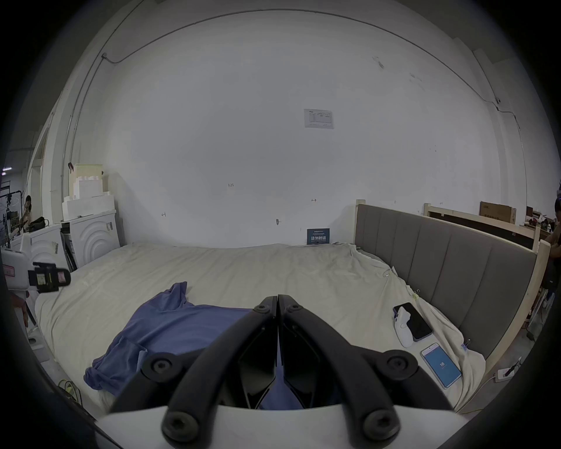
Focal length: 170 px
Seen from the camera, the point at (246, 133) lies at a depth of one thousand ninety-six millimetres.
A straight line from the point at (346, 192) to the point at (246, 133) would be eight hundred seventy-five millimetres long.
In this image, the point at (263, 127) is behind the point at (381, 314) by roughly six hundred sixty-two millimetres.
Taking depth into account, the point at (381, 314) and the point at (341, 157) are one thousand seventy-four millimetres apart.
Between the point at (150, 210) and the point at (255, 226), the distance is nine hundred eighty-three millimetres.
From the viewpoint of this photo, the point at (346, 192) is one thousand one hundred eighty-seven millimetres away.
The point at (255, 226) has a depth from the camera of one thousand two hundred twenty-six millimetres.
